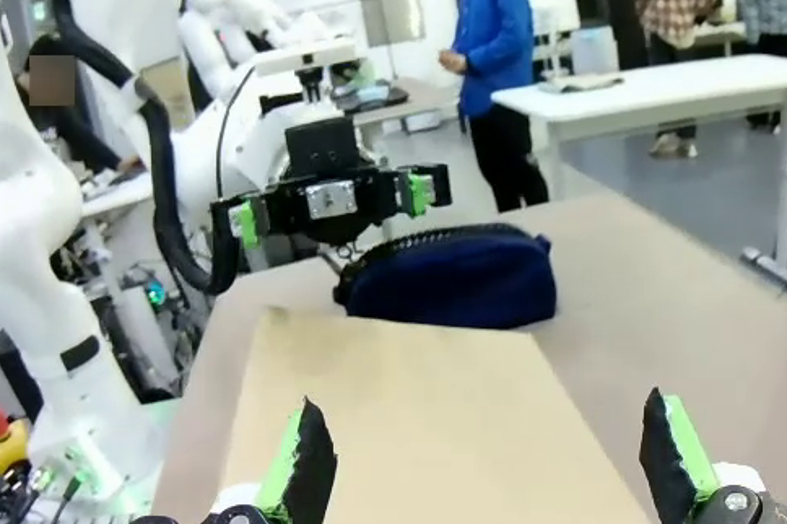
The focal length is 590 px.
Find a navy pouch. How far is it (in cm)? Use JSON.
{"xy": [467, 275], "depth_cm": 55.9}
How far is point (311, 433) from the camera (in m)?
0.140
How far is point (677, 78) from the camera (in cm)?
184.3
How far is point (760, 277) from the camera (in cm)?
216.6
